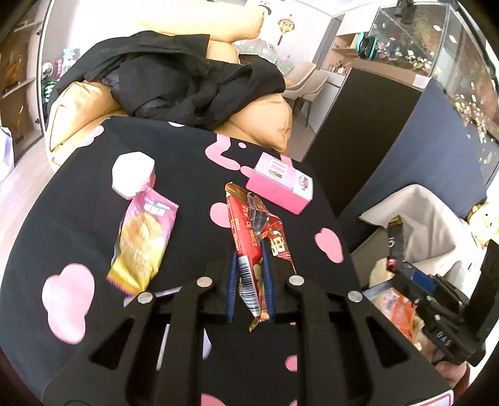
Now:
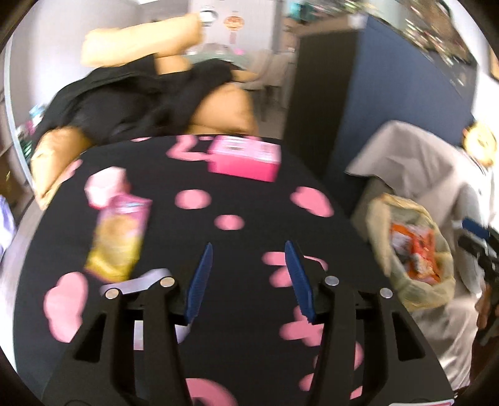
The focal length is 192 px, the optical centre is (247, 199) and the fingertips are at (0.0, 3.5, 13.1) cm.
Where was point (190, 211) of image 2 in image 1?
[218, 229]
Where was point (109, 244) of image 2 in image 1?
[130, 247]
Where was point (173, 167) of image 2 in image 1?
[208, 170]
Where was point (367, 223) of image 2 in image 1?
[370, 276]
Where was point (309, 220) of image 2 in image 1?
[324, 264]
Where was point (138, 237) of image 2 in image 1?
[160, 246]
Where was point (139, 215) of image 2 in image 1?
[164, 220]
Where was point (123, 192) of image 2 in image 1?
[150, 187]
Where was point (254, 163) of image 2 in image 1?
[290, 195]
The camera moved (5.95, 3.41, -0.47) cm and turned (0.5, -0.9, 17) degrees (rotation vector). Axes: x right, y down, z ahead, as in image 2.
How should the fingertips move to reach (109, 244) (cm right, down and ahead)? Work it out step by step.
Match in image 1: (130, 247)
Lens distortion: too large to triangulate
Estimated depth ≈ 17.6 cm
Right of the camera ≈ -16.0 cm
Down from the camera ≈ 5.2 cm
From the fingertips = (right, down, depth) - fingertips = (-16.0, 5.2, 17.6) - (0.0, 3.5, 13.1) = (-16.0, 1.7, 4.5) cm
Would the fingertips close on that exact spot? no
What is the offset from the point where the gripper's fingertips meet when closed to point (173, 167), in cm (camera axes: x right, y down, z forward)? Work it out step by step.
Match in image 1: (208, 170)
Lens distortion: too large to triangulate
Estimated depth ≈ 33.4 cm
Right of the camera ≈ -13.6 cm
Down from the camera ≈ -5.9 cm
From the fingertips = (right, down, depth) - fingertips = (-13.6, -5.9, 33.4) - (0.0, 3.5, 13.1) = (-13.6, -9.4, 20.3) cm
Would the fingertips close on that exact spot? no
